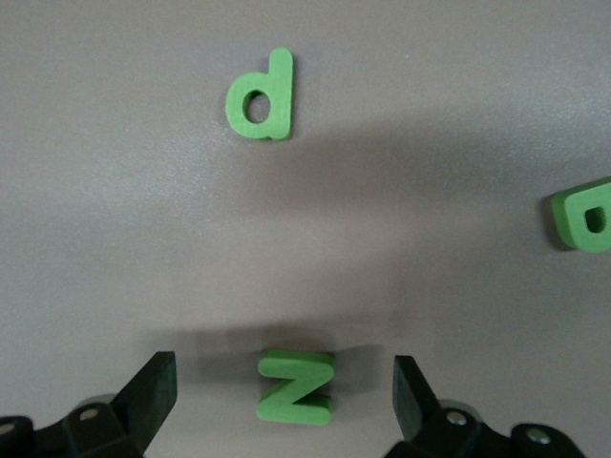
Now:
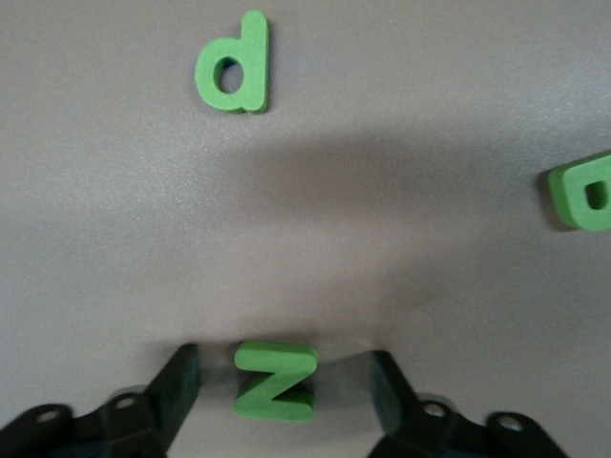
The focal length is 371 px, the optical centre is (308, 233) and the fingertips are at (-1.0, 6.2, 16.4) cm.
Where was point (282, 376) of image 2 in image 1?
[302, 382]
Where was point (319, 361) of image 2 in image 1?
[336, 367]
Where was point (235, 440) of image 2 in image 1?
[257, 440]
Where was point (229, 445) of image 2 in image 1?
[251, 444]
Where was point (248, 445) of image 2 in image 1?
[269, 444]
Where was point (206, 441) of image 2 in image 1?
[229, 440]
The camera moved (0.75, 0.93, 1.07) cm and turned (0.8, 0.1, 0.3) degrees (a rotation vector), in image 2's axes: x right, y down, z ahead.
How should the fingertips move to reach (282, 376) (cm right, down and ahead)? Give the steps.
In image 1: (302, 382)
Lens distortion: small
Without the rotation = (302, 382) rotated by (-0.8, -0.1, -0.3) degrees = (302, 388)
Parallax in x = 302 − 282 = 20 px
Pixels from centre = 302 − 308 = -6 px
Depth = (focal length × move right − pixels from centre × move ahead) ÷ parallax = (371 × 0.75 − (-6) × 1.07) ÷ 20 = (278.25 − (-6.42)) ÷ 20 = 284.67 ÷ 20 = 14.2 cm
Right of the camera = (x − centre x) × depth ÷ focal length = (282 − 308) × 14.2 ÷ 371 = -1.0 cm
Down from the camera = (y − centre y) × depth ÷ focal length = (376 − 233) × 14.2 ÷ 371 = 5.5 cm
Offset = (right, down, depth) − fingertips = (-1.0, 5.5, 14.2) − (-1.0, 6.2, 16.4) = (0.0, -0.7, -2.2) cm
Would the fingertips close on that exact spot? yes
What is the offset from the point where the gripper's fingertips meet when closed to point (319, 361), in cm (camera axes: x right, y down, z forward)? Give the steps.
In image 1: (336, 367)
Lens distortion: small
Without the rotation = (336, 367) rotated by (-0.8, -0.1, -0.3) degrees = (336, 373)
Parallax in x = 336 − 319 = 17 px
Pixels from centre = 336 − 308 = 28 px
Depth = (focal length × move right − pixels from centre × move ahead) ÷ parallax = (371 × 0.75 − 28 × 1.07) ÷ 17 = (278.25 − 29.96) ÷ 17 = 248.29 ÷ 17 = 14.6 cm
Right of the camera = (x − centre x) × depth ÷ focal length = (319 − 308) × 14.6 ÷ 371 = 0.4 cm
Down from the camera = (y − centre y) × depth ÷ focal length = (361 − 233) × 14.6 ÷ 371 = 5.0 cm
Offset = (right, down, depth) − fingertips = (0.4, 5.0, 14.6) − (-1.0, 6.2, 16.4) = (1.4, -1.2, -1.8) cm
Would the fingertips close on that exact spot? maybe
